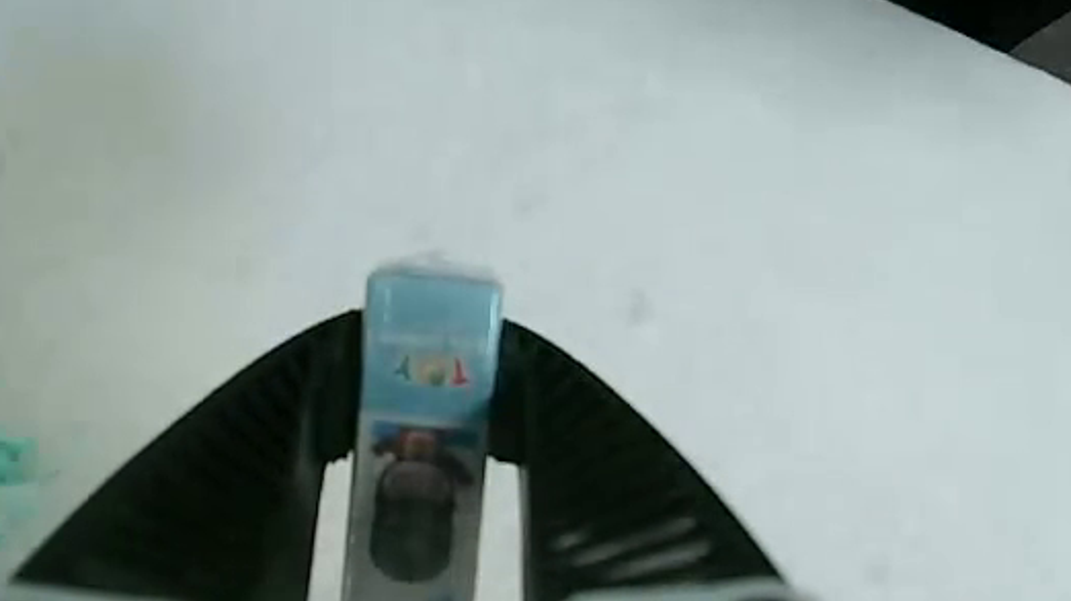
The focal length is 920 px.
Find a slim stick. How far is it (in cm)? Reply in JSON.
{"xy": [427, 312], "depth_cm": 12.7}
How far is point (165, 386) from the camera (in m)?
0.292
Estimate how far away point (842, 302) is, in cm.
32.3
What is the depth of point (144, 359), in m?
0.294
